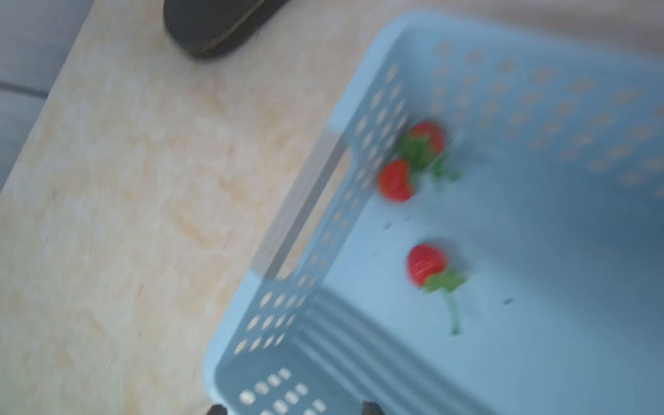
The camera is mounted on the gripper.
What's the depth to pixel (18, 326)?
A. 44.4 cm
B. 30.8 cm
B

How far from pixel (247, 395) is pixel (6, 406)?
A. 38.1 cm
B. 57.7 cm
A

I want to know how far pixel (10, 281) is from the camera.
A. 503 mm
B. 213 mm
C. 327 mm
C

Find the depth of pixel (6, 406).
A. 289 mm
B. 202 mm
A

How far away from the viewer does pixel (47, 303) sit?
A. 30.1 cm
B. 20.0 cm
A

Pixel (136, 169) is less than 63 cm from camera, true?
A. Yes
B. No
A

